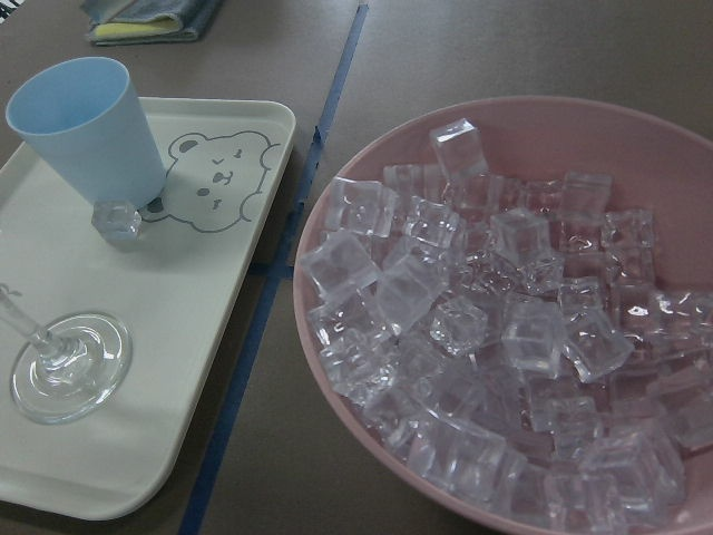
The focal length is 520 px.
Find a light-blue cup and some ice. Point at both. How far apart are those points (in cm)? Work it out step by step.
Light-blue cup: pixel (78, 112), depth: about 35.5 cm
Ice: pixel (115, 217), depth: about 36.3 cm
Difference across the image: about 7.5 cm
Depth difference = 36.3 - 35.5 = 0.8 cm
Total distance = sqrt(difference across the image^2 + depth difference^2) = sqrt(7.5^2 + 0.8^2) = 7.5 cm
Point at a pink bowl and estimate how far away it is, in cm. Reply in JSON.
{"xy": [538, 138], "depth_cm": 27.7}
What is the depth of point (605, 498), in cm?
17.0
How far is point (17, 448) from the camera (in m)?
0.280
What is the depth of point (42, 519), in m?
0.258
